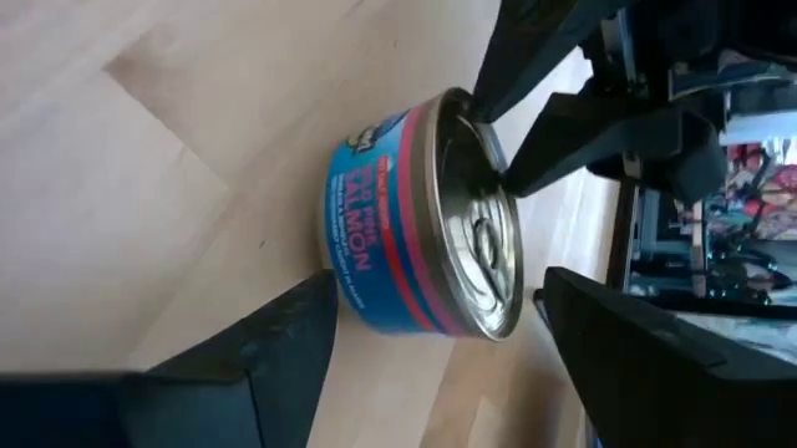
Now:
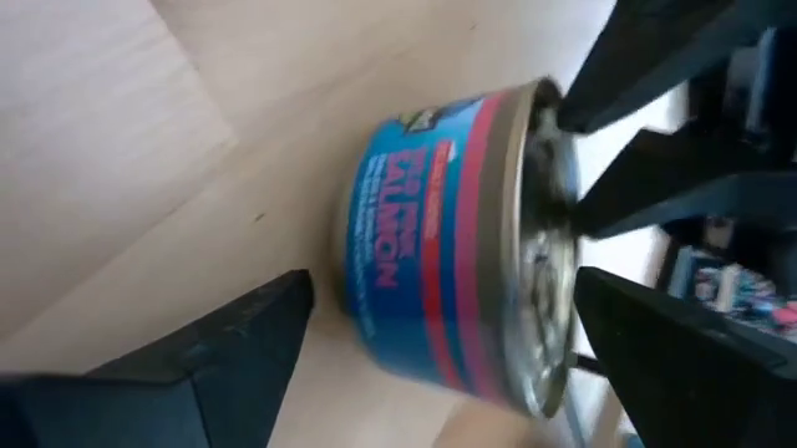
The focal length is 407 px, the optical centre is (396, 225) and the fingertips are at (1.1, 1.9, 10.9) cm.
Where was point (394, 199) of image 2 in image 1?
[355, 207]
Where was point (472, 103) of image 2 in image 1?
[399, 121]
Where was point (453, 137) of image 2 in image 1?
[388, 152]
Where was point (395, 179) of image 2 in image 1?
[353, 192]
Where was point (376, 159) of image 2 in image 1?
[337, 179]
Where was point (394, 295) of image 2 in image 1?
[370, 275]
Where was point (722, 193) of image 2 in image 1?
[616, 136]
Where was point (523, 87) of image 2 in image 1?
[432, 101]
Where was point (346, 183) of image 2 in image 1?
[319, 201]
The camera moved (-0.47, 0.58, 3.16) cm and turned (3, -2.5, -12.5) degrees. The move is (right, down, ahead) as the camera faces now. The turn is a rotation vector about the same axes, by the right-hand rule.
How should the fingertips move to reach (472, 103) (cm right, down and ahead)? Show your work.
Match in image 1: (399, 121)
Lens distortion: small
With the camera's turn undone = (399, 121) rotated by (-3, 2.5, 12.5) degrees = (436, 148)
Disparity in y = 148 − 103 = 45 px
Pixels from centre = 148 − 225 = -77 px
Depth = (focal length × move down − pixels from centre × move ahead) / disparity = (407 × 0.58 − (-77) × 3.16) / 45 = (236.06 − (-243.32)) / 45 = 479.38 / 45 = 10.7 cm
Right of the camera = (x − centre x) × depth / focal length = (472 − 396) × 10.7 / 407 = 2.0 cm
Down from the camera = (y − centre y) × depth / focal length = (103 − 225) × 10.7 / 407 = -3.2 cm
From the fingertips = (right, down, depth) − fingertips = (2.0, -3.2, 10.7) − (1.1, 1.9, 10.9) = (0.9, -5.1, -0.2) cm
Between the fingers? no
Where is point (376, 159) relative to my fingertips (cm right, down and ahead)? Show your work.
Match in image 1: (337, 179)
Lens distortion: small
With the camera's turn undone = (337, 179) rotated by (-3, 2.5, 12.5) degrees = (364, 191)
Disparity in y = 191 − 159 = 32 px
Pixels from centre = 191 − 225 = -34 px
Depth = (focal length × move down − pixels from centre × move ahead) / disparity = (407 × 0.58 − (-34) × 3.16) / 32 = (236.06 − (-107.44)) / 32 = 343.5 / 32 = 10.7 cm
Right of the camera = (x − centre x) × depth / focal length = (376 − 396) × 10.7 / 407 = -0.5 cm
Down from the camera = (y − centre y) × depth / focal length = (159 − 225) × 10.7 / 407 = -1.7 cm
From the fingertips = (right, down, depth) − fingertips = (-0.5, -1.7, 10.7) − (1.1, 1.9, 10.9) = (-1.6, -3.6, -0.2) cm
Between the fingers? no
